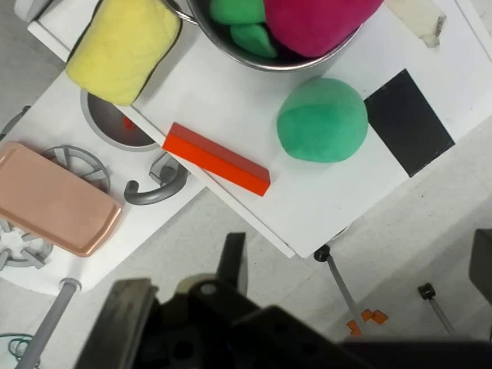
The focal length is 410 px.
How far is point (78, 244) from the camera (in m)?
0.780
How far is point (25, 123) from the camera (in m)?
0.699
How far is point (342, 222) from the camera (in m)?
0.392
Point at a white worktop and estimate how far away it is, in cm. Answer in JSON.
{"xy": [243, 107], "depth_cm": 33.7}
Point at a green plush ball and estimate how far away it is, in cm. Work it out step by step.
Pixel: (323, 119)
Edges: (277, 120), (367, 120)
Size in the image = 367 - 277 = 90 px
True size ≈ 6.6 cm
Distance from the camera = focal length × true size / size in the image = 410 × 6.6 / 90 = 30.1 cm
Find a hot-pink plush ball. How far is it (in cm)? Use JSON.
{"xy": [315, 25], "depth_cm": 24.4}
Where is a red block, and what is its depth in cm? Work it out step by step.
Pixel: (217, 159)
Edges: (167, 135), (269, 186)
Size in the image = √((269 - 167)² + (186 - 135)²) = 114 px
True size ≈ 8.9 cm
Distance from the camera = focal length × true size / size in the image = 410 × 8.9 / 114 = 32.0 cm
